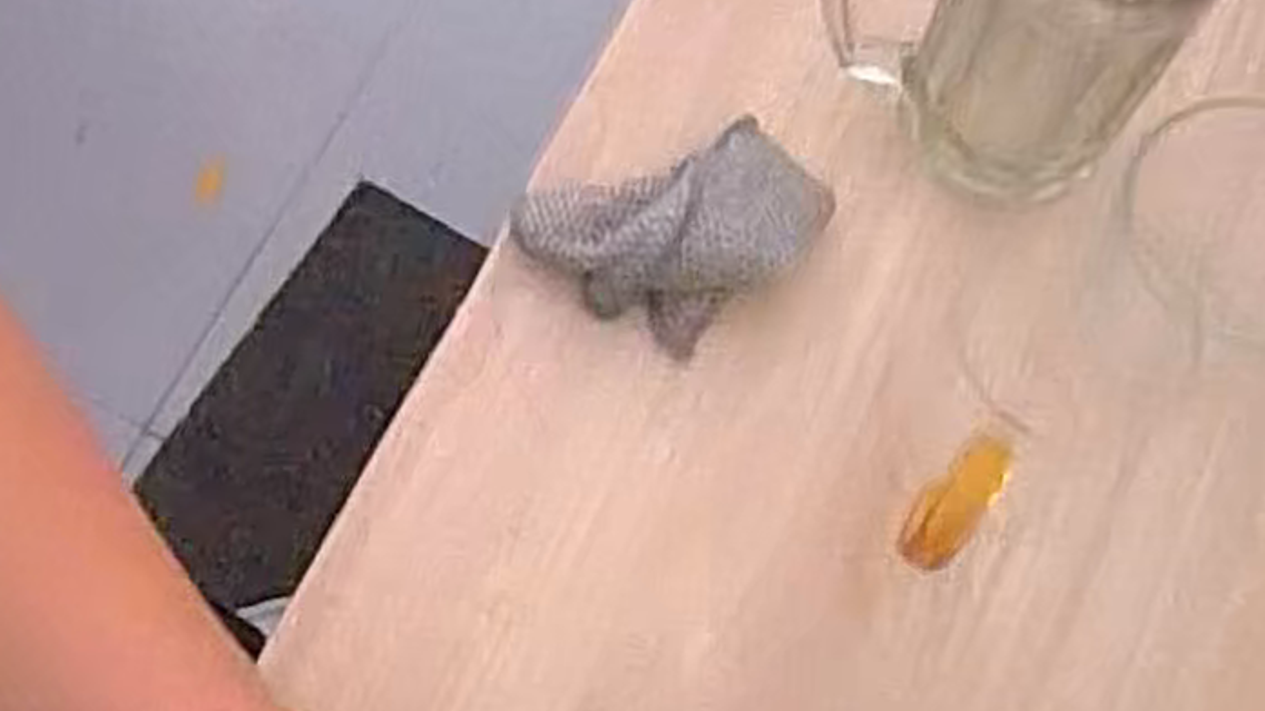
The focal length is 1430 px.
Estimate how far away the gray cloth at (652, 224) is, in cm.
49.7
